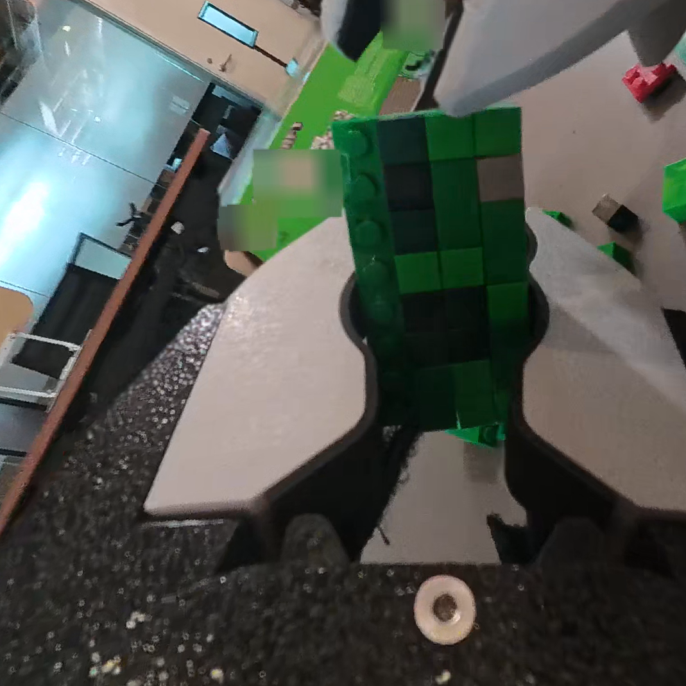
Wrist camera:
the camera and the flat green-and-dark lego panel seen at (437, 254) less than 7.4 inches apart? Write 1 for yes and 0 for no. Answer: 1
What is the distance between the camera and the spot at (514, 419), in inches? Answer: Estimated at 3 inches.
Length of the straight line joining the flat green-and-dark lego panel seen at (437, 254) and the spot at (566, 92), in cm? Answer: Straight line: 17 centimeters.
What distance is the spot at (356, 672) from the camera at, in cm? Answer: 5 centimeters or so.
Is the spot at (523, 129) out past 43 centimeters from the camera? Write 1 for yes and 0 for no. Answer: 0
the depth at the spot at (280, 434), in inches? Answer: Approximately 3 inches.
